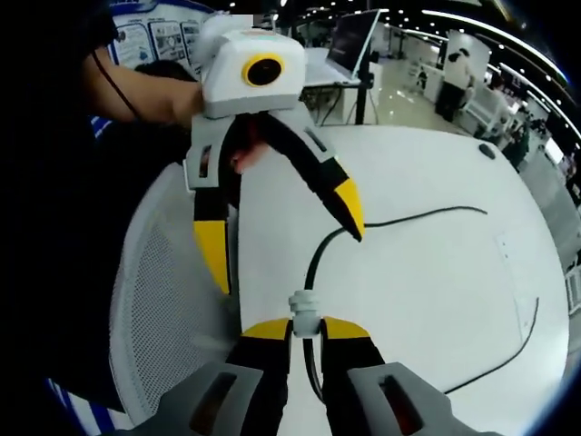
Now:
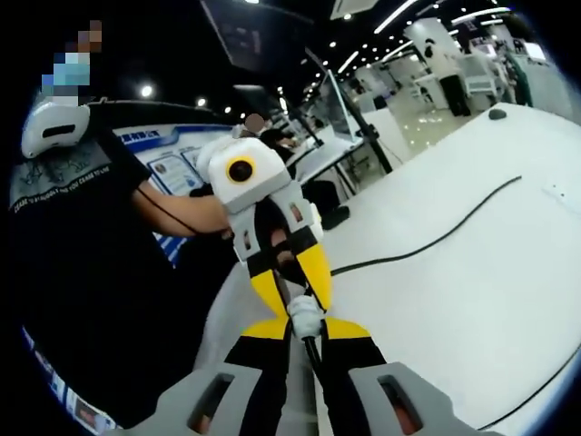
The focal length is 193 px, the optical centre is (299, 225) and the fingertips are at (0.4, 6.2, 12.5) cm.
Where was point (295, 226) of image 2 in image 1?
[322, 156]
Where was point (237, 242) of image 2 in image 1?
[191, 157]
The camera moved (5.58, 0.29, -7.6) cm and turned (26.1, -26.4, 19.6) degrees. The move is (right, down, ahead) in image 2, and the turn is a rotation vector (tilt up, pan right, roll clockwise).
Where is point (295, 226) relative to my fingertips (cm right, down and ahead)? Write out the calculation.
Match in image 1: (322, 156)
Lens distortion: small
Without the rotation = (322, 156) rotated by (-26.1, 26.4, -19.6) degrees = (406, 223)
Parallax in x = 406 - 295 = 111 px
Pixels from centre = 406 - 299 = 107 px
Depth = (focal length * move right - pixels from centre * move ahead) / parallax = (193 * 5.58 - 107 * (-7.6)) / 111 = (1076.94 - (-813.2)) / 111 = 1890.14 / 111 = 17.0 cm
Right of the camera = (x - centre x) * depth / focal length = (295 - 299) * 17.0 / 193 = -0.4 cm
Down from the camera = (y - centre y) * depth / focal length = (226 - 225) * 17.0 / 193 = 0.1 cm
From the fingertips = (right, down, depth) - fingertips = (-0.4, 0.1, 17.0) - (0.4, 6.2, 12.5) = (-0.8, -6.1, 4.5) cm
Between the fingers? no
